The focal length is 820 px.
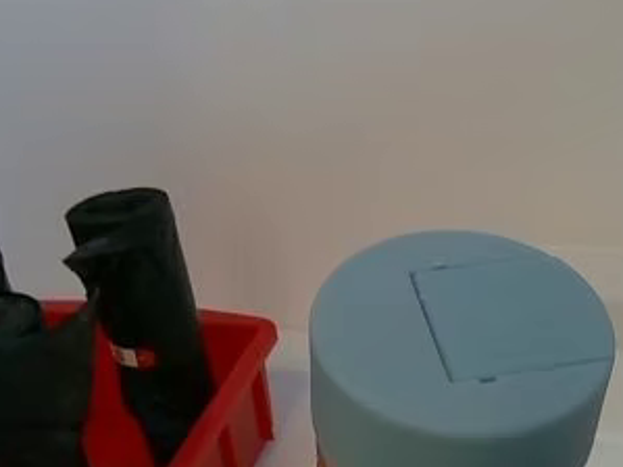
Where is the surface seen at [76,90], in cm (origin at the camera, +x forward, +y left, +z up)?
(55.8, 15.0, 9.2)

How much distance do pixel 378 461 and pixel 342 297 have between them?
2.6 cm

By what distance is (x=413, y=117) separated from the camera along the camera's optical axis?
48.9cm

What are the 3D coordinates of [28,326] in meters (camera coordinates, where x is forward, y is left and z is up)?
(0.312, 0.102, -0.034)

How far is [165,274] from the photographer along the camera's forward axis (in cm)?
40.0

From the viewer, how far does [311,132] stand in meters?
0.516

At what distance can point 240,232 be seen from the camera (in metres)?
0.568

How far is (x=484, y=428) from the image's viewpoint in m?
0.105

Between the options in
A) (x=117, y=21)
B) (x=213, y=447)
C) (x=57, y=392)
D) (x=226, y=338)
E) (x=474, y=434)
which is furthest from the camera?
(x=117, y=21)

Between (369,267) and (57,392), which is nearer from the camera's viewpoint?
(369,267)

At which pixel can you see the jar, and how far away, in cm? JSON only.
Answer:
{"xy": [461, 445], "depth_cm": 10.5}

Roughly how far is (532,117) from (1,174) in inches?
14.73

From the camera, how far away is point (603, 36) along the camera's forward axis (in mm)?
431

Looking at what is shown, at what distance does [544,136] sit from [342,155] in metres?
0.125

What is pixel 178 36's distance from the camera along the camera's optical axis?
517 mm

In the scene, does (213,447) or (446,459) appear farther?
(213,447)

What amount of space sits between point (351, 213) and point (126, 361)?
181 millimetres

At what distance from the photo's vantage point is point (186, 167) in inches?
21.96
